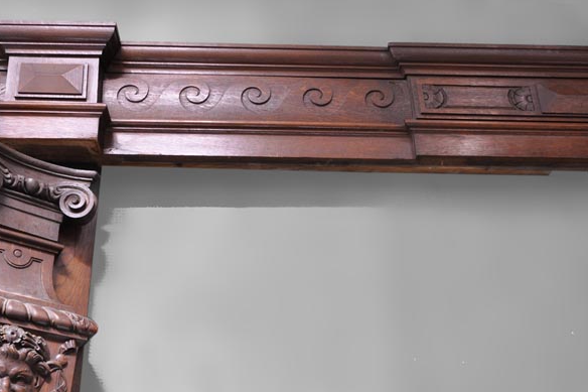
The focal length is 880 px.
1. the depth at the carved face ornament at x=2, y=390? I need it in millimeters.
1044 millimeters
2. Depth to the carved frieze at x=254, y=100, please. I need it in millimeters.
1293 millimeters
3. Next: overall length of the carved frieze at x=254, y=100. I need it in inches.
17.5 inches
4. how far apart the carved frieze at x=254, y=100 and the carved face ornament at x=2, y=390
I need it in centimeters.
56.0 centimeters
